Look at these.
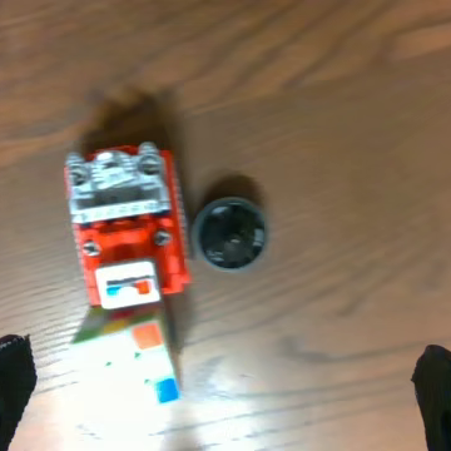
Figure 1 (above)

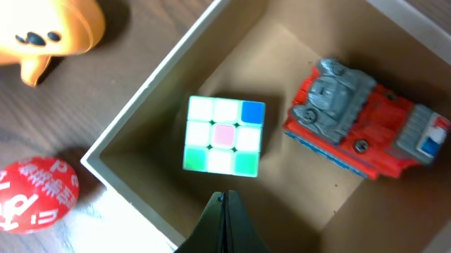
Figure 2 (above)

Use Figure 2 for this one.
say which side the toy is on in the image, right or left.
Right
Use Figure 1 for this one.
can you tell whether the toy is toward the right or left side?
Left
